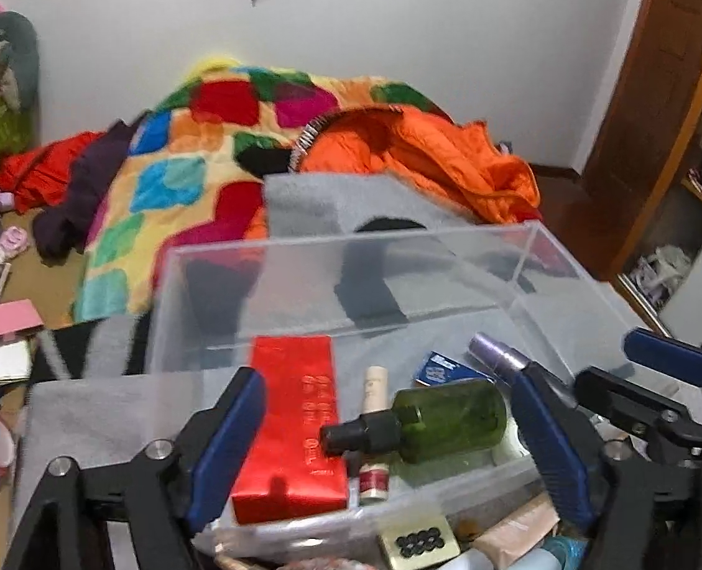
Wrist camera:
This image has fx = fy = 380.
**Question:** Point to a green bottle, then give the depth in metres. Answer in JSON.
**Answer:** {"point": [439, 424], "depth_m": 0.17}

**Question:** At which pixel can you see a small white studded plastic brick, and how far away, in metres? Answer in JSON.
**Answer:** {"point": null, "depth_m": null}

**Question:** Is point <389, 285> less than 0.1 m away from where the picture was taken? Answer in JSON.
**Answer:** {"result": false}

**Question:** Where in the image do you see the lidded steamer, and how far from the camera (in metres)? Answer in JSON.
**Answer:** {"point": null, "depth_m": null}

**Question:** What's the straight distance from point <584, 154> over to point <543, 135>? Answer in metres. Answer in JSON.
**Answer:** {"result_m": 0.38}

